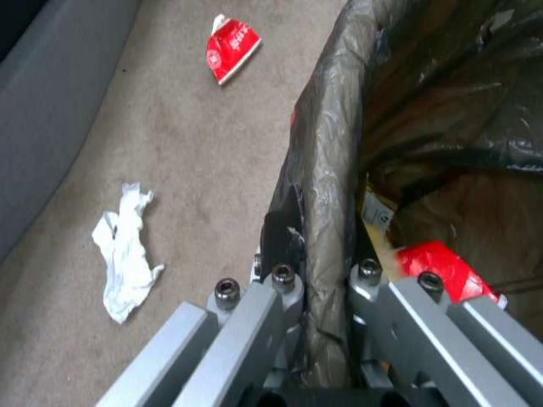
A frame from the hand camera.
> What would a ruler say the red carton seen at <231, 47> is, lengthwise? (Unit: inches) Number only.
6.1
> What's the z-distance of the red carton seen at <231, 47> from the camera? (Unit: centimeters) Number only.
72.3
